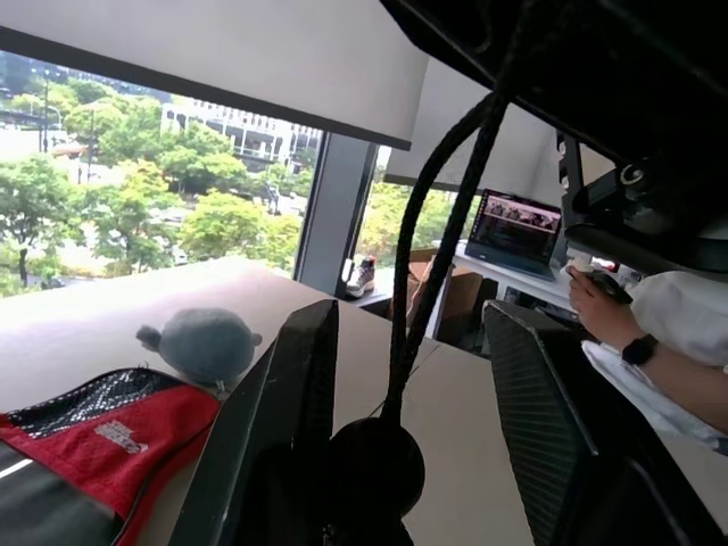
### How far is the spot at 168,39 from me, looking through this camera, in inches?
approx. 24.9 in

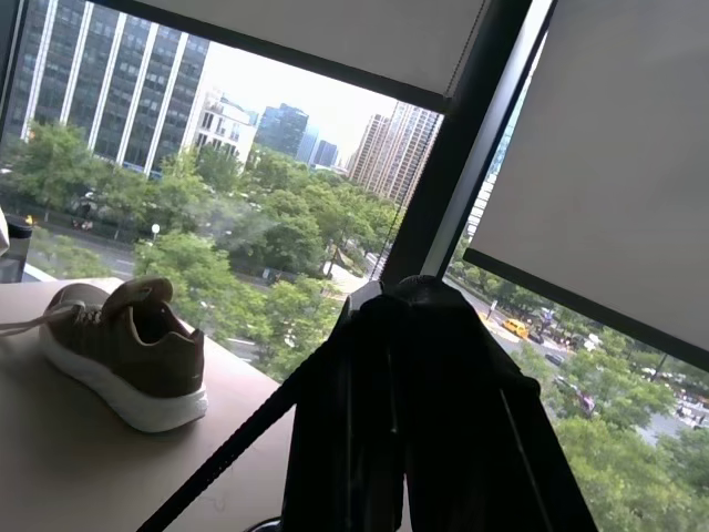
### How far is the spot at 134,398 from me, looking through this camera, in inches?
approx. 16.5 in

